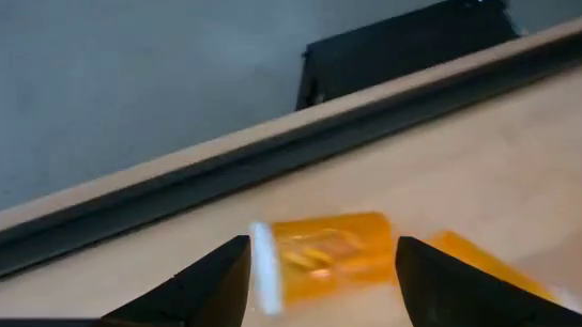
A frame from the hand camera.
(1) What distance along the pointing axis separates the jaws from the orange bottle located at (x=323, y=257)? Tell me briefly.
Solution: Around 41mm forward.
